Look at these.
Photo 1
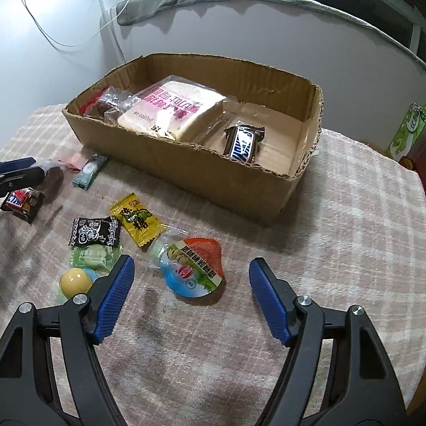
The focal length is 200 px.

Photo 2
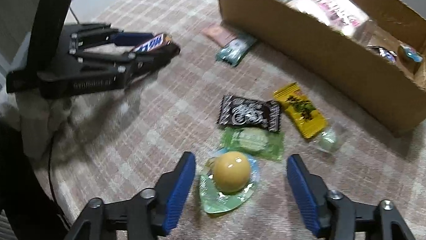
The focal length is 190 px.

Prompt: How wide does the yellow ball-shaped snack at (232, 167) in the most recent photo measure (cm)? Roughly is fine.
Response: 3 cm

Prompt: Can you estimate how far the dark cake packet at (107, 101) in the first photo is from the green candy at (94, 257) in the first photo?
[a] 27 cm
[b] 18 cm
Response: [b] 18 cm

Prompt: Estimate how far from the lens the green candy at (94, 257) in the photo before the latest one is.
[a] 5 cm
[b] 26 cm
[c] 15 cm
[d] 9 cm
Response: [c] 15 cm

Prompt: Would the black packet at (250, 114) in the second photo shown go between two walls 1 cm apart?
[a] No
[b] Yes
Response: [a] No

